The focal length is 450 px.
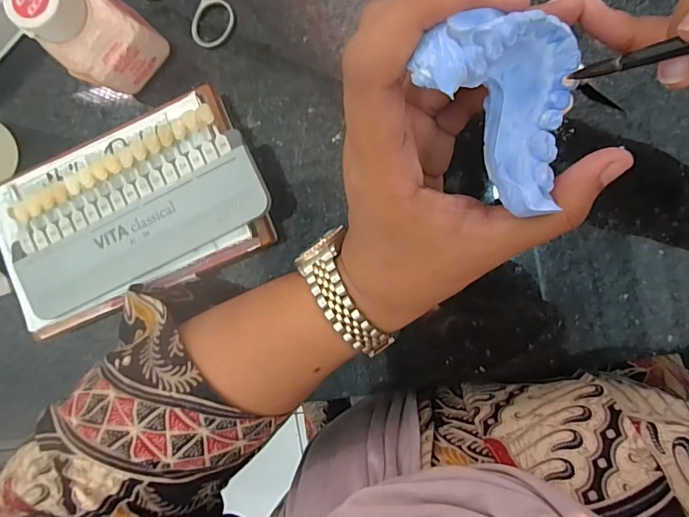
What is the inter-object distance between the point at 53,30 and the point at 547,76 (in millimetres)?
229

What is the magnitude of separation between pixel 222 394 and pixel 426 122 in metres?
0.15

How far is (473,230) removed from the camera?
0.16m

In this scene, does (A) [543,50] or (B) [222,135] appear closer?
(A) [543,50]

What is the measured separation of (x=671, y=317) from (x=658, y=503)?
0.10m

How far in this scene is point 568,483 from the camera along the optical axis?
0.627 feet

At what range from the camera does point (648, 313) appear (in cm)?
23.0

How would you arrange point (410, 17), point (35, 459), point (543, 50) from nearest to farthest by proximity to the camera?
1. point (410, 17)
2. point (543, 50)
3. point (35, 459)

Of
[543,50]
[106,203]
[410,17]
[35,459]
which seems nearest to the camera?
[410,17]

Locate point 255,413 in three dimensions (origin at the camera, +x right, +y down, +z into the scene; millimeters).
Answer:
(-39, 69, 217)

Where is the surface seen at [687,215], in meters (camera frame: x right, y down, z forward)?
(0.183, -0.023, 0.223)

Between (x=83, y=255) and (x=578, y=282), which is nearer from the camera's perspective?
(x=578, y=282)

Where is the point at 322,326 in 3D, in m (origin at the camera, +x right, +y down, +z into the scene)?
(-0.008, 0.029, 0.200)

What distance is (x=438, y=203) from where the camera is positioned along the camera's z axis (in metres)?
0.16

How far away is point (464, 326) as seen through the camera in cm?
25.3

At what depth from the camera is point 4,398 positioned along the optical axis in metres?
0.32

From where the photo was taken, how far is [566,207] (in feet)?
0.47

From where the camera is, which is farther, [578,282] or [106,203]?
[106,203]

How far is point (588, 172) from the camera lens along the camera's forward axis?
5.57 inches

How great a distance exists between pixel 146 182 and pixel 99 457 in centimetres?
13.6

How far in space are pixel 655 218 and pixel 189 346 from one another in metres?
0.24

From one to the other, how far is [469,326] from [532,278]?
0.04m

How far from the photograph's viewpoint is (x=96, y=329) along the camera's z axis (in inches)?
11.87
